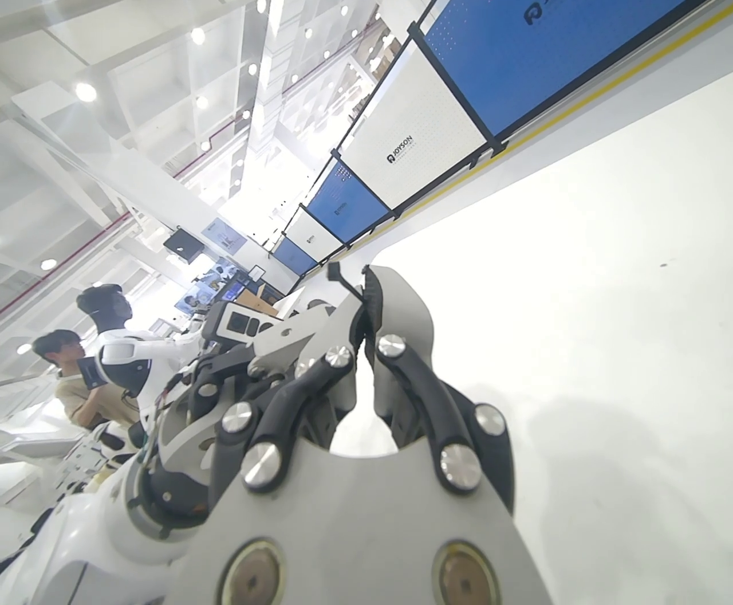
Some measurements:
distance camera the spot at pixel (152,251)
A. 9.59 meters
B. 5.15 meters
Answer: B
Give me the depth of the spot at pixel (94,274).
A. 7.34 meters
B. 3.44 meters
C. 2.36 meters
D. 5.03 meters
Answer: D
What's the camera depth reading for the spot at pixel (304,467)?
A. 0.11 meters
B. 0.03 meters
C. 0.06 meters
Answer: C
